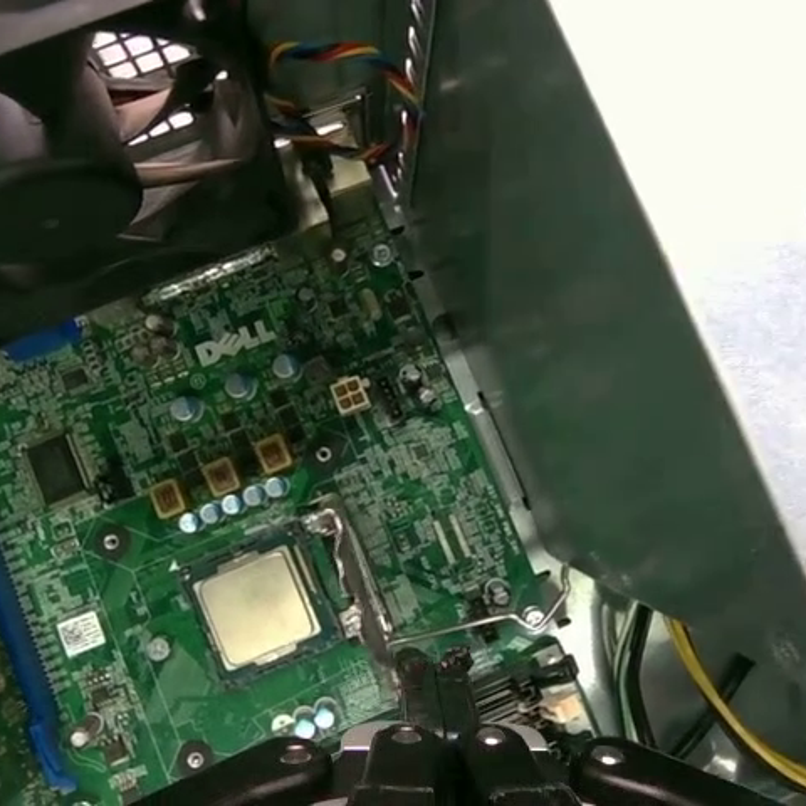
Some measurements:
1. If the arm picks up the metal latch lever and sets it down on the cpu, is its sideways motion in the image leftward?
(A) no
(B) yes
B
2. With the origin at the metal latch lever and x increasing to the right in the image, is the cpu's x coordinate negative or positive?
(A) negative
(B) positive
A
